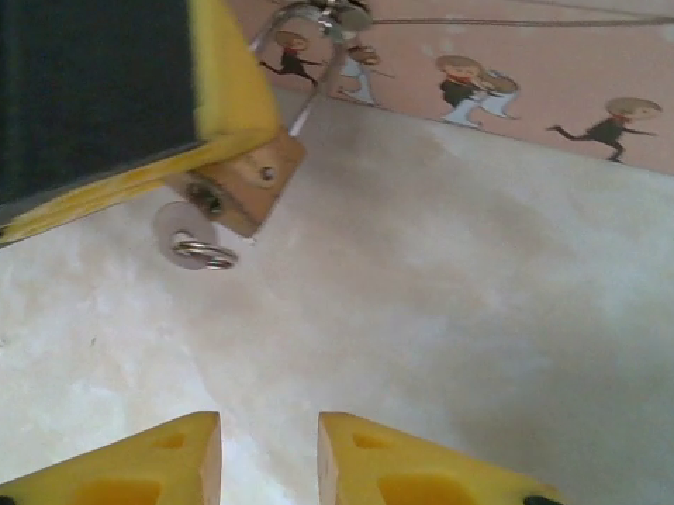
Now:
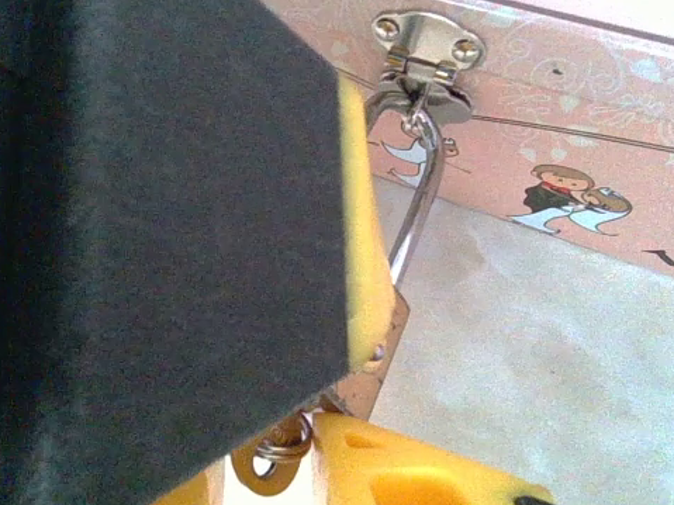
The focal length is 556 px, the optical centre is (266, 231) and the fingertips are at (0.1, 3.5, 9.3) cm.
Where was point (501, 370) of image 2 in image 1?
[461, 234]
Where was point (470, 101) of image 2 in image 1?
[366, 7]
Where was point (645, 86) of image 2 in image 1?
out of view
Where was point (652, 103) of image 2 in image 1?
out of view
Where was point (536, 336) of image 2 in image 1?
[490, 205]
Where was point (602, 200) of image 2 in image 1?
[495, 83]
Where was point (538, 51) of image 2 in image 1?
out of view
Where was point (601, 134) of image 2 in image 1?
[466, 19]
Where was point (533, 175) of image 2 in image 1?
[439, 69]
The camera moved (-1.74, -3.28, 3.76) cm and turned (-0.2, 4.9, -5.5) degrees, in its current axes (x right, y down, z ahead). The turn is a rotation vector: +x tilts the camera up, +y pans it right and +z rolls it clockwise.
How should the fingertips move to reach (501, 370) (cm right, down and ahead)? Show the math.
Same point in image 1: (461, 234)
Lens distortion: small
Without the rotation = (461, 234) rotated by (0.2, -4.9, 5.5) degrees = (408, 248)
Shift in y = 248 - 370 = -122 px
Pixels from centre = 248 - 231 = 17 px
Depth = (focal length × move down - pixels from centre × move ahead) / shift = (556 × (-3.28) - 17 × 3.76) / (-122) = (-1823.68 - 63.92) / (-122) = -1887.6 / (-122) = 15.5 cm
Right of the camera = (x - centre x) × depth / focal length = (501 - 266) × 15.5 / 556 = 6.6 cm
Down from the camera = (y - centre y) × depth / focal length = (370 - 231) × 15.5 / 556 = 3.9 cm
From the fingertips = (right, down, depth) - fingertips = (6.6, 3.9, 15.5) - (0.1, 3.5, 9.3) = (6.5, 0.4, 6.2) cm
Between the fingers? no
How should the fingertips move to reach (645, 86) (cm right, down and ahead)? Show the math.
Same point in image 1: out of view, so can't triangulate
Estimated depth ≈ 9.7 cm
Right of the camera = (x - centre x) × depth / focal length = (645 - 266) × 9.7 / 556 = 6.6 cm
Down from the camera = (y - centre y) × depth / focal length = (86 - 231) × 9.7 / 556 = -2.5 cm
From the fingertips = (right, down, depth) - fingertips = (6.6, -2.5, 9.7) - (0.1, 3.5, 9.3) = (6.5, -6.0, 0.4) cm
Between the fingers? no
